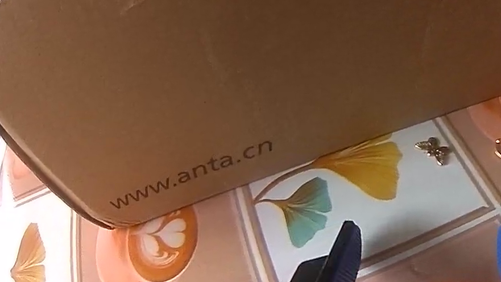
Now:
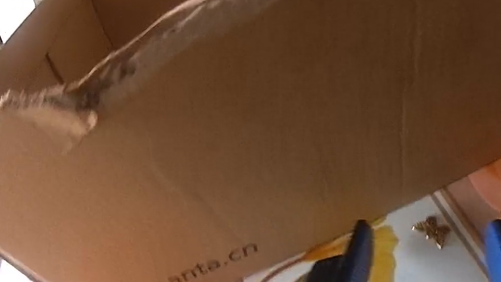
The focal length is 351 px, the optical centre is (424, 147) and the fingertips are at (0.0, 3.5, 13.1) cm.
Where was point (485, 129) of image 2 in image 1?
[489, 64]
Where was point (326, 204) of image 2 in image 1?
[347, 109]
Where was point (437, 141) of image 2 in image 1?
[449, 65]
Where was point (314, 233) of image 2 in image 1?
[329, 139]
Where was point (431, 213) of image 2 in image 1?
[433, 135]
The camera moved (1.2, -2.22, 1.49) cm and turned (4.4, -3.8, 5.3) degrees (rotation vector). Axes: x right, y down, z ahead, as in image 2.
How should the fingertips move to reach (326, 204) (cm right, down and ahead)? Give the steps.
In image 1: (347, 109)
Lens distortion: small
Without the rotation = (347, 109) rotated by (-4.4, 3.8, -5.3) degrees = (369, 142)
Parallax in y = 142 - 204 = -62 px
Pixels from centre = 142 - 147 = -5 px
Depth = (focal length * move down - pixels from centre * move ahead) / parallax = (351 * (-2.22) - (-5) * 1.49) / (-62) = (-779.22 - (-7.45)) / (-62) = -771.77 / (-62) = 12.4 cm
Right of the camera = (x - centre x) * depth / focal length = (326 - 424) * 12.4 / 351 = -3.5 cm
Down from the camera = (y - centre y) * depth / focal length = (204 - 147) * 12.4 / 351 = 2.0 cm
From the fingertips = (right, down, depth) - fingertips = (-3.5, 2.0, 12.4) - (0.0, 3.5, 13.1) = (-3.5, -1.5, -0.7) cm
If I closed now, would that point be between the fingertips? maybe
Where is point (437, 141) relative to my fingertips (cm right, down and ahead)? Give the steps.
In image 1: (449, 65)
Lens distortion: small
Without the rotation = (449, 65) rotated by (-4.4, 3.8, -5.3) degrees = (466, 90)
Parallax in y = 90 - 141 = -51 px
Pixels from centre = 90 - 147 = -57 px
Depth = (focal length * move down - pixels from centre * move ahead) / parallax = (351 * (-2.22) - (-57) * 1.49) / (-51) = (-779.22 - (-84.93)) / (-51) = -694.29 / (-51) = 13.6 cm
Right of the camera = (x - centre x) * depth / focal length = (437 - 424) * 13.6 / 351 = 0.5 cm
Down from the camera = (y - centre y) * depth / focal length = (141 - 147) * 13.6 / 351 = -0.2 cm
From the fingertips = (right, down, depth) - fingertips = (0.5, -0.2, 13.6) - (0.0, 3.5, 13.1) = (0.5, -3.7, 0.5) cm
If I closed now, would that point be between the fingertips? no
